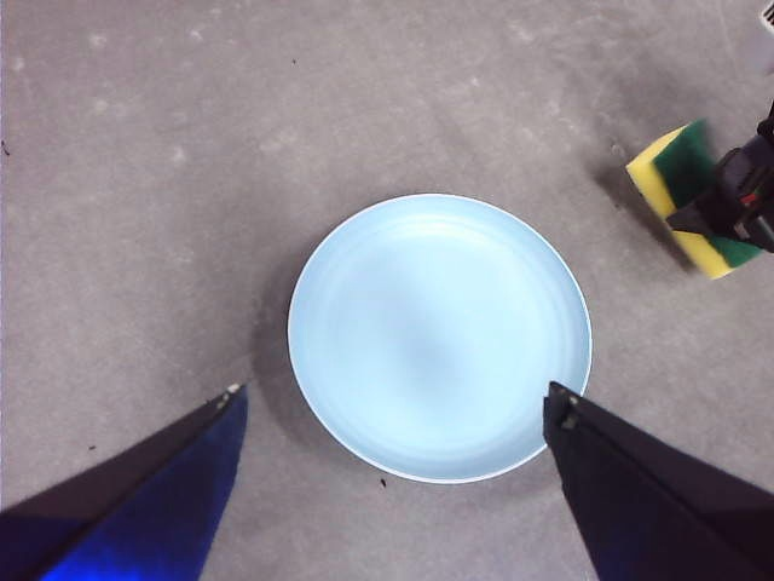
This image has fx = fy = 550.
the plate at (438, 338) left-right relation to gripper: right
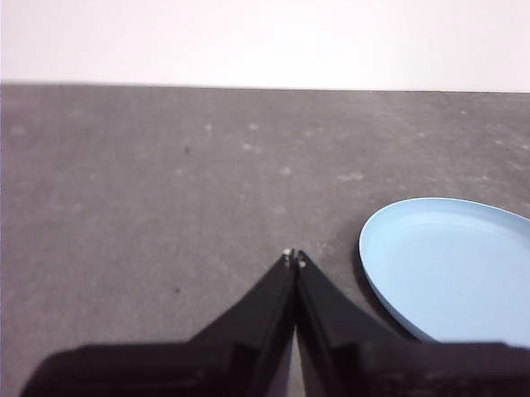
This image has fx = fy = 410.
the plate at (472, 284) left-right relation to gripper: right
